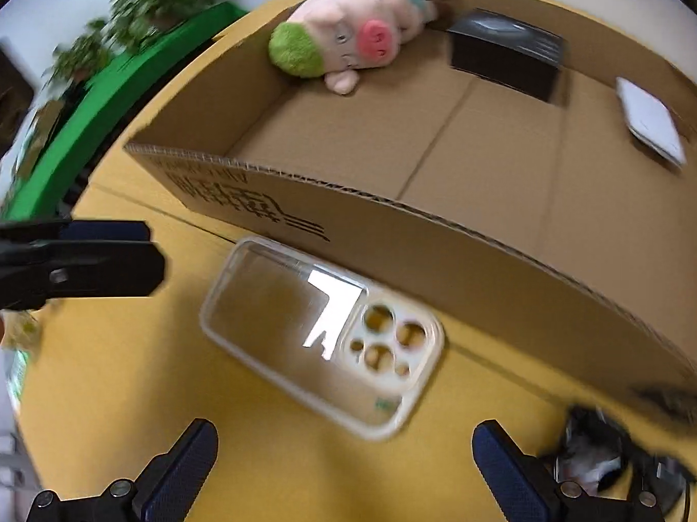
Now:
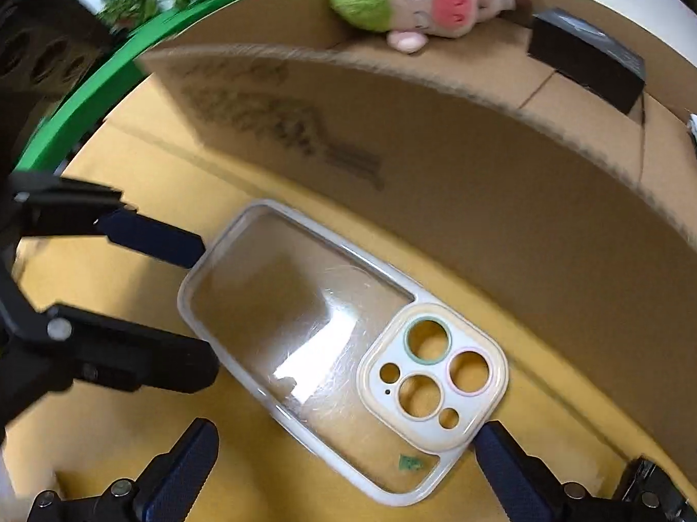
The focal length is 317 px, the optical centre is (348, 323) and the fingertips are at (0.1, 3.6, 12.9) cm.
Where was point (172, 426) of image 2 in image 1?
[186, 417]
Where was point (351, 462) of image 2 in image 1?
[339, 410]
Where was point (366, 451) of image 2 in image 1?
[350, 401]
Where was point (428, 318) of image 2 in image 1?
[376, 304]
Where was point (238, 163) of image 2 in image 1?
[225, 225]
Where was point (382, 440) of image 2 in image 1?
[360, 393]
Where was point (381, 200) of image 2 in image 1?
[332, 245]
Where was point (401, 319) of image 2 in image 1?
[359, 308]
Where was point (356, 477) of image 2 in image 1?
[345, 421]
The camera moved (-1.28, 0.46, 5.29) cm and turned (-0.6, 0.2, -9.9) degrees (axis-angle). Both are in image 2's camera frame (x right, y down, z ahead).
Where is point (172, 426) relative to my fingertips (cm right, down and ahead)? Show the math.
In image 1: (186, 417)
Lens distortion: too large to triangulate
Depth ≈ 12.9 cm
Right of the camera ≈ -8.4 cm
Down from the camera ≈ 4.9 cm
Offset = (right, down, depth) − fingertips = (-8.4, 4.9, 12.9) − (0.1, 3.6, 12.9) = (-8.5, 1.3, 0.0) cm
Is that point where the fingertips would close? no
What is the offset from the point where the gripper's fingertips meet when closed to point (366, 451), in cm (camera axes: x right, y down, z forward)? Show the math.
In image 1: (350, 401)
Lens distortion: too large to triangulate
Depth ≈ 11.3 cm
Right of the camera ≈ 0.7 cm
Down from the camera ≈ 4.8 cm
Offset = (right, down, depth) − fingertips = (0.7, 4.8, 11.3) − (0.1, 3.6, 12.9) = (0.6, 1.2, -1.6) cm
Is that point where the fingertips would close? yes
